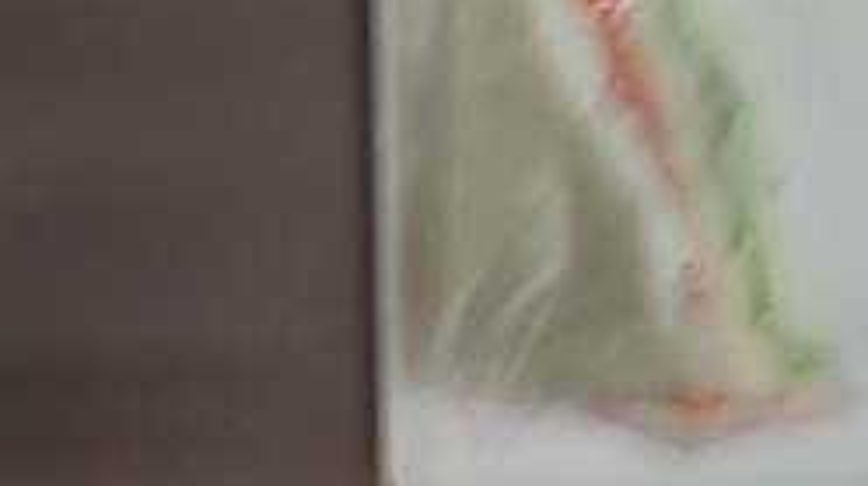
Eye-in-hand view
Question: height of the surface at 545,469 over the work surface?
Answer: Its height is 0.0 inches.

